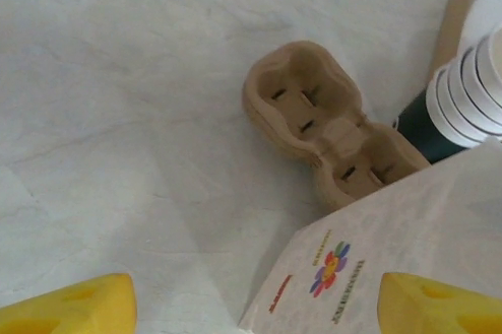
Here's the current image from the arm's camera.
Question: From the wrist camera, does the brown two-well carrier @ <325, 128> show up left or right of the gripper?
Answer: right

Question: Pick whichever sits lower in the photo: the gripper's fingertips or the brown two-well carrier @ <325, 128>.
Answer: the gripper's fingertips

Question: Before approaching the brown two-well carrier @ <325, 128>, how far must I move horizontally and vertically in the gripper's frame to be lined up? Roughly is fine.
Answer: 7 centimeters to the right, 8 centimeters down

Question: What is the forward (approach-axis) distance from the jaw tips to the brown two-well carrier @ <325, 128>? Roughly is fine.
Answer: about 29 centimeters

